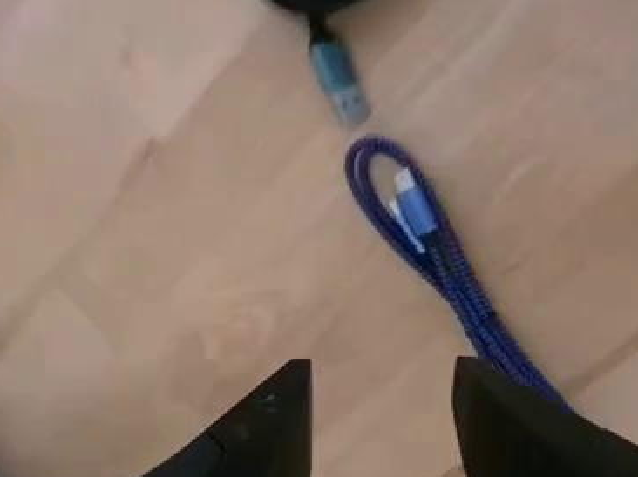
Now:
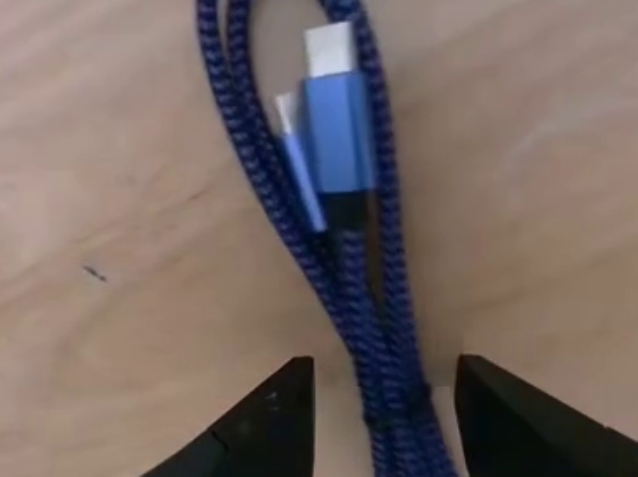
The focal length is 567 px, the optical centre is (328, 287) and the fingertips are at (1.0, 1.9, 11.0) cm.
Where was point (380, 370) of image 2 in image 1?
[470, 314]
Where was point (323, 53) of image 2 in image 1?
[401, 182]
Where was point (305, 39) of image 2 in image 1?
[394, 179]
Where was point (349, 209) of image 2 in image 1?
[431, 239]
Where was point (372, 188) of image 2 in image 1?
[437, 228]
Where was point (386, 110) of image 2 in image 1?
[433, 197]
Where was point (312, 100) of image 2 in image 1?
[402, 201]
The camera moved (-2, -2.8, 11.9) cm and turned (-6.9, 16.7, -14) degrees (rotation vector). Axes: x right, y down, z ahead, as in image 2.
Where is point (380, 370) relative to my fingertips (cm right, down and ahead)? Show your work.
Same point in image 1: (470, 314)
Lens distortion: small
With the camera's turn undone = (470, 314) rotated by (6.9, -16.7, 14) degrees = (301, 259)
Parallax in y = 259 - 370 = -111 px
Pixels from centre = 259 - 287 = -28 px
Depth = (focal length * move down - pixels from centre * move ahead) / parallax = (567 * (-2.8) - (-28) * 11.9) / (-111) = (-1587.6 - (-333.2)) / (-111) = -1254.4 / (-111) = 11.3 cm
Right of the camera = (x - centre x) * depth / focal length = (380 - 328) * 11.3 / 567 = 1.0 cm
Down from the camera = (y - centre y) * depth / focal length = (370 - 287) * 11.3 / 567 = 1.7 cm
From the fingertips = (right, down, depth) - fingertips = (1.0, 1.7, 11.3) - (1.0, 1.9, 11.0) = (0.0, -0.2, 0.3) cm
Is that point where the fingertips would close? maybe
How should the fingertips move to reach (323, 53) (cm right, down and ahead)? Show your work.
Same point in image 1: (401, 182)
Lens distortion: small
With the camera's turn undone = (401, 182) rotated by (6.9, -16.7, 14) degrees = (268, 111)
Parallax in y = 111 - 53 = 58 px
Pixels from centre = 111 - 287 = -176 px
Depth = (focal length * move down - pixels from centre * move ahead) / parallax = (567 * (-2.8) - (-176) * 11.9) / 58 = (-1587.6 - (-2094.4)) / 58 = 506.8 / 58 = 8.7 cm
Right of the camera = (x - centre x) * depth / focal length = (323 - 328) * 8.7 / 567 = -0.1 cm
Down from the camera = (y - centre y) * depth / focal length = (53 - 287) * 8.7 / 567 = -3.6 cm
From the fingertips = (right, down, depth) - fingertips = (-0.1, -3.6, 8.7) - (1.0, 1.9, 11.0) = (-1.1, -5.5, -2.3) cm
Is that point where the fingertips would close? no
